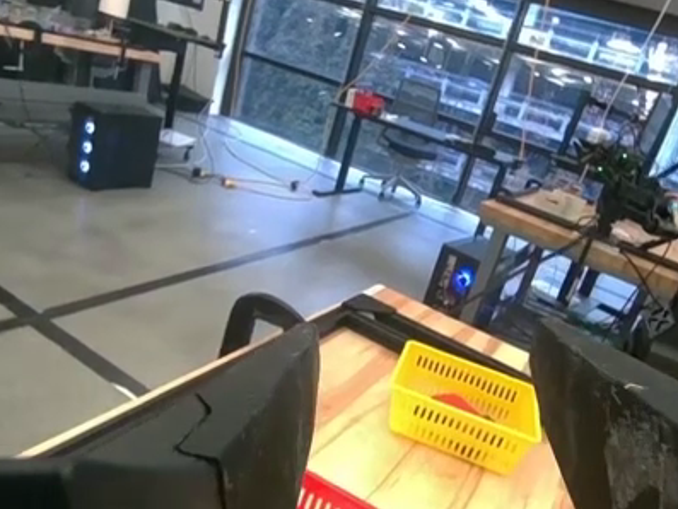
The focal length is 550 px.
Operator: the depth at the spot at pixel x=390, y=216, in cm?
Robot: Estimated at 469.5 cm.
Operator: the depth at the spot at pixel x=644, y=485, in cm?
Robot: Estimated at 6.7 cm.
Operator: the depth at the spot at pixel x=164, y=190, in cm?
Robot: Estimated at 380.8 cm.
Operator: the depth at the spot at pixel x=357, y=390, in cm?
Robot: Estimated at 62.0 cm.
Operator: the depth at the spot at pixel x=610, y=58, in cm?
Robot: Estimated at 381.1 cm.
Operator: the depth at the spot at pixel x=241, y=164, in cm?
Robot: Estimated at 482.8 cm.
